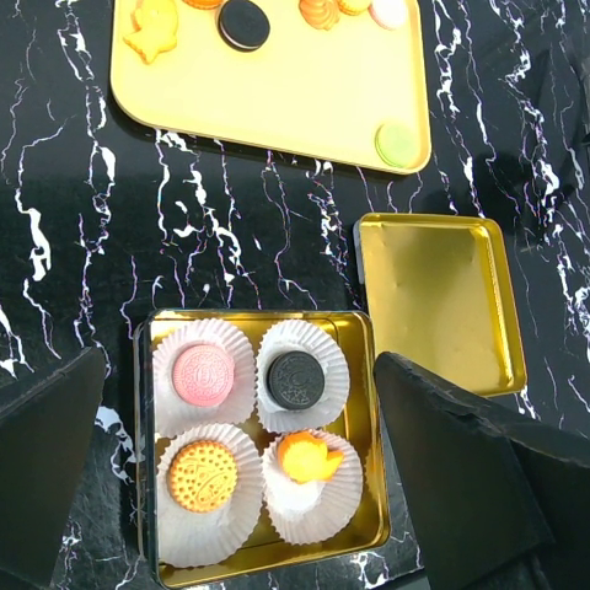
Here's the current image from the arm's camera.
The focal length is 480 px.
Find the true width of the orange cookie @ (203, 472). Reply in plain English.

Probably around 4.8 centimetres.

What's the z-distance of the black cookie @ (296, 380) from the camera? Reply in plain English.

It's 37.1 centimetres away.

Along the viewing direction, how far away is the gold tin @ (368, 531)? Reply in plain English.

35.1 centimetres from the camera.

